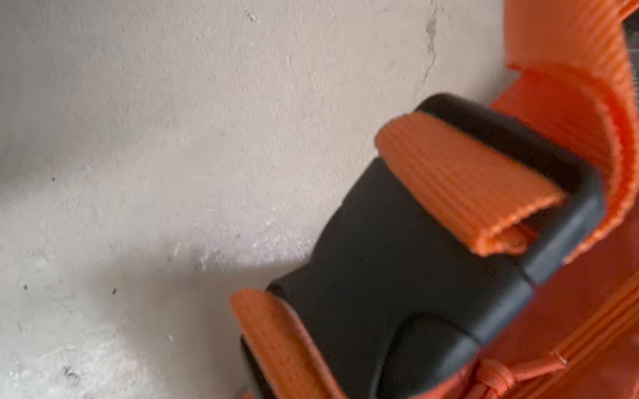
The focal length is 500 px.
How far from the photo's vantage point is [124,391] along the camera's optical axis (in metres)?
0.18

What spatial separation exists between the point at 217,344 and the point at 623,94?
165mm

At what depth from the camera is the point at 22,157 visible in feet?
0.51

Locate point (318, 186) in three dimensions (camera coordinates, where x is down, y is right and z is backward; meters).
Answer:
(-0.005, 0.000, -0.211)

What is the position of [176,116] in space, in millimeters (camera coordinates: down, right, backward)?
(-26, -48, -177)

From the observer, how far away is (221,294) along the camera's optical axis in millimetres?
195

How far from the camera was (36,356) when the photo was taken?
0.16 m

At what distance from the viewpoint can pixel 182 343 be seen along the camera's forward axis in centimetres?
18.9

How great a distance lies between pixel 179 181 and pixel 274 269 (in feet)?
0.17

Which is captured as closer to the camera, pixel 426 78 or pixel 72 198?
pixel 72 198

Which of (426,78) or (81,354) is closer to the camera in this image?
(81,354)

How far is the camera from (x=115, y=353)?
0.18m

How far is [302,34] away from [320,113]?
0.03 meters

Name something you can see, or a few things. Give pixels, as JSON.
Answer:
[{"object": "black buckle", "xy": [430, 250]}]

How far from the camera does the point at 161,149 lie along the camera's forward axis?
176mm

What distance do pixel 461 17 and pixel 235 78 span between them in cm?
12.0

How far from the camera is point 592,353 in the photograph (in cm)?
16.2
